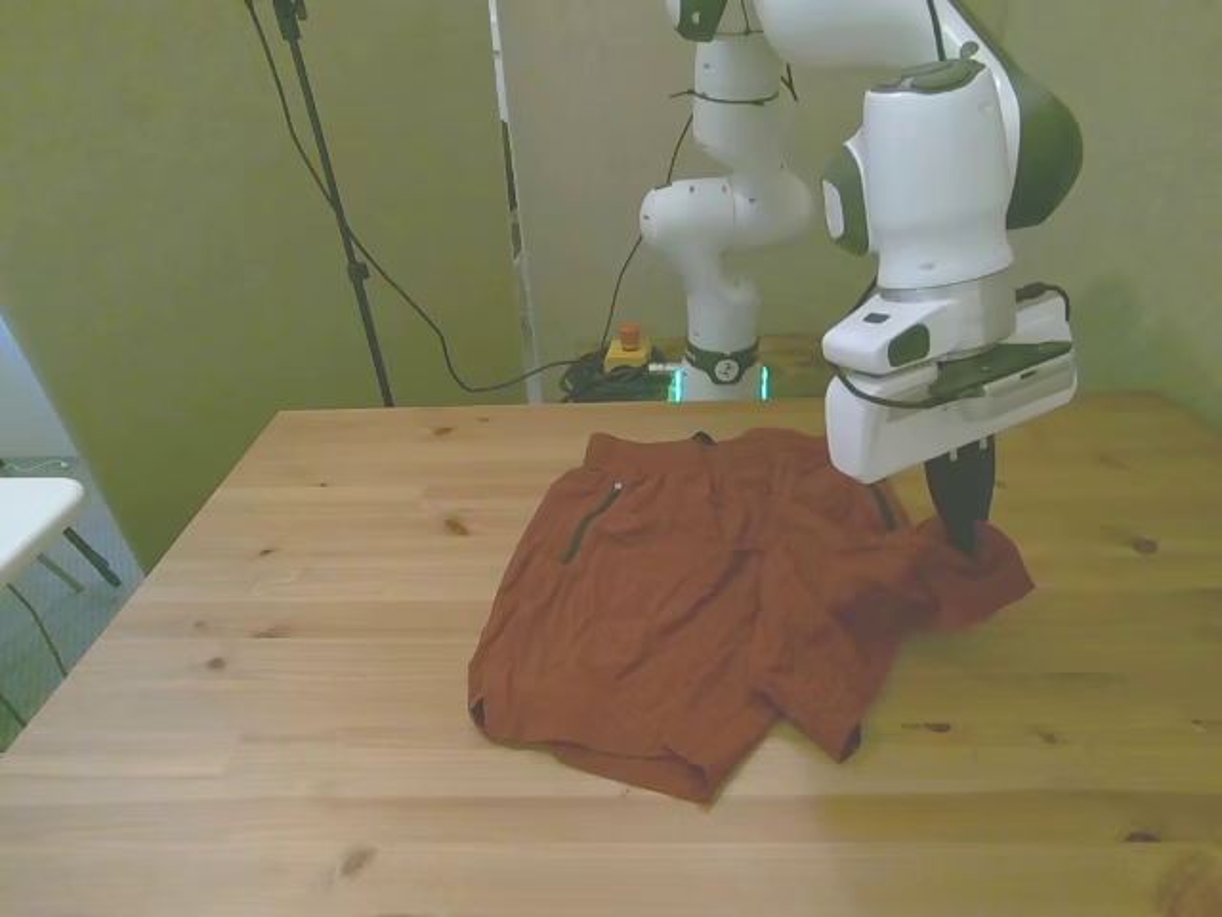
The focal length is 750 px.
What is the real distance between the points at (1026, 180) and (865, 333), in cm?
16.9
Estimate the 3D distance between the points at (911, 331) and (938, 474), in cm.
13.1
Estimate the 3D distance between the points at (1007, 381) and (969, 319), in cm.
8.2
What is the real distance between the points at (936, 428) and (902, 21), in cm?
35.2
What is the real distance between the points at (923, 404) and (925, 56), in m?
0.318
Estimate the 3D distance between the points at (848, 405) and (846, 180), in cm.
16.2
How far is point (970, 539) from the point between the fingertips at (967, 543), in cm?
1.6
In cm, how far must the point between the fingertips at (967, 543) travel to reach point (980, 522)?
2.5
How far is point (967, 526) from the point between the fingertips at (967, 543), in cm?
2.7
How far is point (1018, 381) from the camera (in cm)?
54.3
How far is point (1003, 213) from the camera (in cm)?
47.9
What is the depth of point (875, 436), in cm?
51.6
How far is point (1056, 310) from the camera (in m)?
0.540
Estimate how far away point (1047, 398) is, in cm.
55.5
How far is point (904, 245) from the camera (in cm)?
49.1
